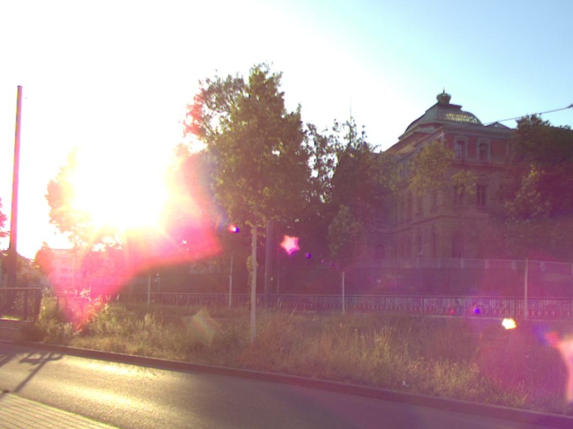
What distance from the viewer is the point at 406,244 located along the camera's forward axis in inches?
3035

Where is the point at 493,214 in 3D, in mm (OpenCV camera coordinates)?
(20211, -61, 56196)

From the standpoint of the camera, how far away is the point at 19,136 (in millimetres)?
27040

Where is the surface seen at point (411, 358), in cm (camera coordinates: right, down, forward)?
(226, 253, 1038)

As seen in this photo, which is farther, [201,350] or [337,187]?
[337,187]

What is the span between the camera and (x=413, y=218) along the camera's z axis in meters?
72.5

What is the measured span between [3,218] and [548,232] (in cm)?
2469

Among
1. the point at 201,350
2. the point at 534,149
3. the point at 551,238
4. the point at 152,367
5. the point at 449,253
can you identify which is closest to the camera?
the point at 152,367

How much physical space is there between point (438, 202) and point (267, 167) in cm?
5483

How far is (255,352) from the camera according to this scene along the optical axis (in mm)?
12634

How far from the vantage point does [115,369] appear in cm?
1191

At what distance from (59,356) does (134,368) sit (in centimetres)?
343

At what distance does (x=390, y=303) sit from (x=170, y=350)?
109 ft

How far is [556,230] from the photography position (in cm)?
2315

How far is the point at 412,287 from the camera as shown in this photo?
4605cm

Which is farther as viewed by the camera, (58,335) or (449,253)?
(449,253)

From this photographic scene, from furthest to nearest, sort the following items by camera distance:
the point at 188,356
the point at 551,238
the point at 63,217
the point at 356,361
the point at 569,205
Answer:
the point at 569,205 → the point at 551,238 → the point at 63,217 → the point at 188,356 → the point at 356,361

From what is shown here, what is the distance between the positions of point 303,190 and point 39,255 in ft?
169

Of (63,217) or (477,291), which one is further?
(477,291)

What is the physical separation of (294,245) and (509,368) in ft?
141

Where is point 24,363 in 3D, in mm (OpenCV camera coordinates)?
(-5599, 3145, 13258)

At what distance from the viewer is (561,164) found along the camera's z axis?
46.2m

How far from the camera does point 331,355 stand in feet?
39.1
